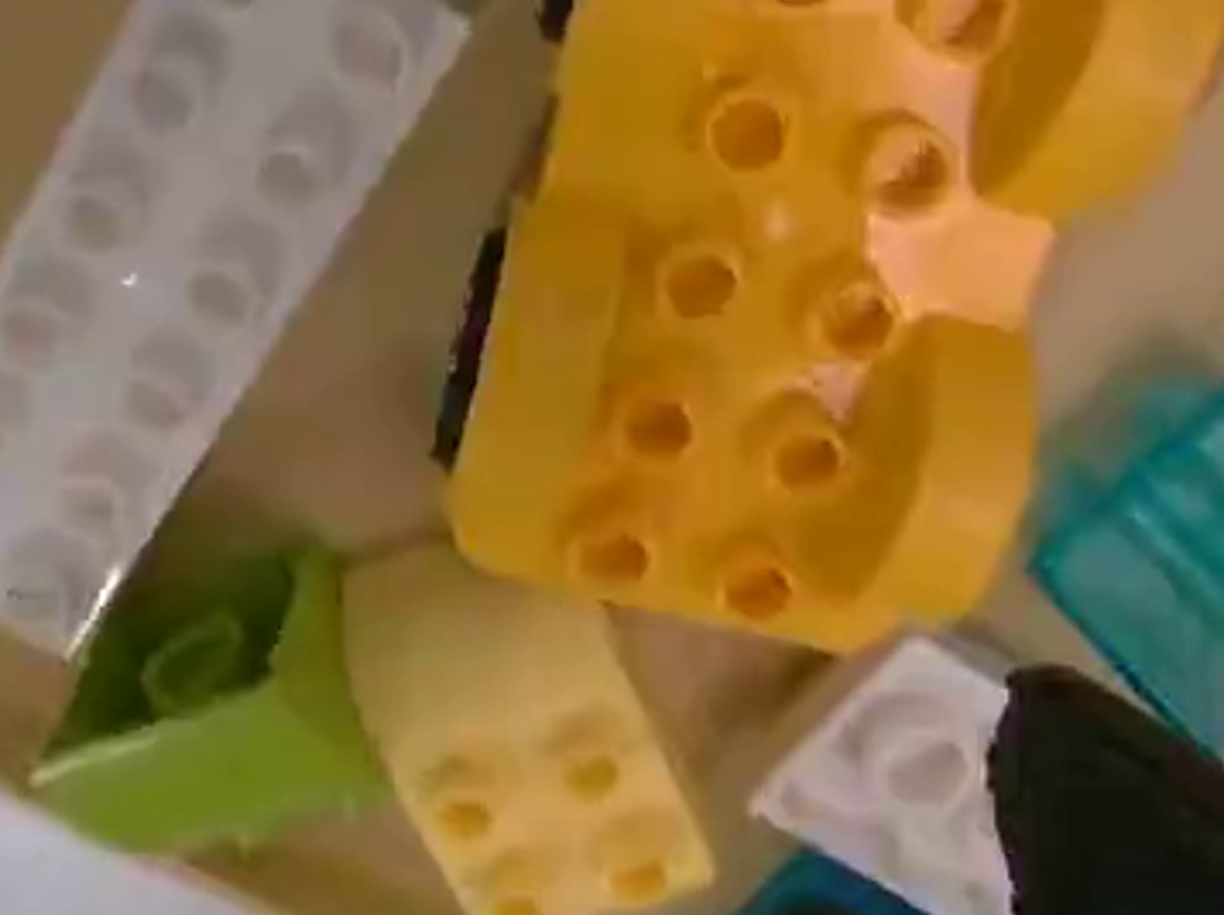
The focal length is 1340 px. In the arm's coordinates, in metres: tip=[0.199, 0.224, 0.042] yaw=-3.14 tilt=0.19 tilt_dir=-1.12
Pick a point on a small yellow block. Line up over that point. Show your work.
Small yellow block: pixel (529, 748)
Spot straight below the gripper: (496, 502)
Offset right in the picture ~ 0.003 m
Offset up in the picture ~ -0.042 m
Picture right, in the arm's axes = (cos(yaw), sin(yaw)) = (cos(-3.14), sin(-3.14)) = (-1.000, -0.002)
Picture up, in the arm's axes = (-sin(yaw), cos(yaw)) = (0.002, -1.000)
Move = offset right * picture right + offset up * picture up = 0.003 * (-1.000, -0.002) + (-0.042) * (0.002, -1.000) = (-0.003, 0.042) m
New position = tip + move = (0.199, 0.224) + (-0.003, 0.042) = (0.196, 0.266) m
Length of the move = sqrt((-0.003)**2 + 0.042**2) = 0.042 m
Already lined up (within 0.02 m)? 0.042 >= 0.02, so no
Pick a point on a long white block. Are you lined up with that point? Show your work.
Long white block: pixel (166, 251)
Spot straight below the gripper: (496, 502)
Offset right in the picture ~ -0.040 m
Offset up in the picture ~ 0.018 m
Picture right, in the arm's axes = (cos(yaw), sin(yaw)) = (cos(-3.14), sin(-3.14)) = (-1.000, -0.002)
Picture up, in the arm's axes = (-sin(yaw), cos(yaw)) = (0.002, -1.000)
Move = offset right * picture right + offset up * picture up = -0.040 * (-1.000, -0.002) + 0.018 * (0.002, -1.000) = (0.040, -0.018) m
New position = tip + move = (0.199, 0.224) + (0.040, -0.018) = (0.239, 0.206) m
Length of the move = sqrt(0.040**2 + (-0.018)**2) = 0.044 m
Lined up (within 0.02 m)? 0.044 >= 0.02, so no
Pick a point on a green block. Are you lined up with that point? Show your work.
Green block: pixel (241, 714)
Spot straight below the gripper: (496, 502)
Offset right in the picture ~ -0.030 m
Offset up in the picture ~ -0.033 m
Picture right, in the arm's axes = (cos(yaw), sin(yaw)) = (cos(-3.14), sin(-3.14)) = (-1.000, -0.002)
Picture up, in the arm's axes = (-sin(yaw), cos(yaw)) = (0.002, -1.000)
Move = offset right * picture right + offset up * picture up = -0.030 * (-1.000, -0.002) + (-0.033) * (0.002, -1.000) = (0.030, 0.033) m
New position = tip + move = (0.199, 0.224) + (0.030, 0.033) = (0.229, 0.257) m
Length of the move = sqrt(0.030**2 + 0.033**2) = 0.045 m
Lined up (within 0.02 m)? 0.045 >= 0.02, so no
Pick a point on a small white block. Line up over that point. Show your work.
Small white block: pixel (913, 786)
Spot straight below the gripper: (496, 502)
Offset right in the picture ~ 0.053 m
Offset up in the picture ~ -0.054 m
Picture right, in the arm's axes = (cos(yaw), sin(yaw)) = (cos(-3.14), sin(-3.14)) = (-1.000, -0.002)
Picture up, in the arm's axes = (-sin(yaw), cos(yaw)) = (0.002, -1.000)
Move = offset right * picture right + offset up * picture up = 0.053 * (-1.000, -0.002) + (-0.054) * (0.002, -1.000) = (-0.053, 0.054) m
New position = tip + move = (0.199, 0.224) + (-0.053, 0.054) = (0.146, 0.278) m
Length of the move = sqrt((-0.053)**2 + 0.054**2) = 0.076 m
Already lined up (within 0.02 m)? 0.076 >= 0.02, so no
